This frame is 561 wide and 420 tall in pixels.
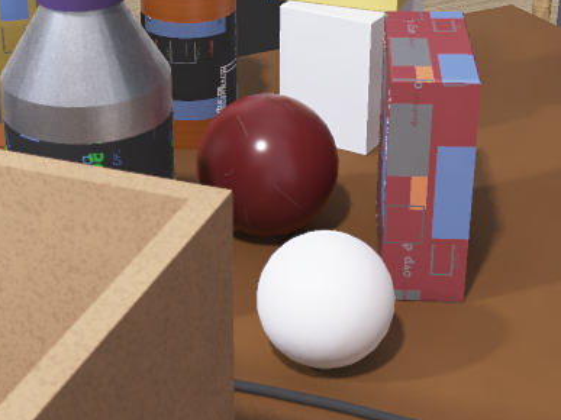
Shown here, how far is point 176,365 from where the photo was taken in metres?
0.285

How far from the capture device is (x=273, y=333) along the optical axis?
0.431 metres

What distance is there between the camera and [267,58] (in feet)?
2.292

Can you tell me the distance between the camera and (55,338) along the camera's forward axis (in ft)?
1.080

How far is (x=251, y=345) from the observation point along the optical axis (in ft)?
1.501

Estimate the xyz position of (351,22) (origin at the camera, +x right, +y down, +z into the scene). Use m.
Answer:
(0.031, -0.082, 0.568)

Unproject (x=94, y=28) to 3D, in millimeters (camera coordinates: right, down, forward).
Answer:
(-60, -58, 415)

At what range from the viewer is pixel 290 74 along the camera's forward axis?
1.955 ft

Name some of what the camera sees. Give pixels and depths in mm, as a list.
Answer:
- bottle [192,16]: 567 mm
- ball [270,162]: 492 mm

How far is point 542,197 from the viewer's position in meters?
0.558

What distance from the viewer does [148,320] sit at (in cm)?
26.5
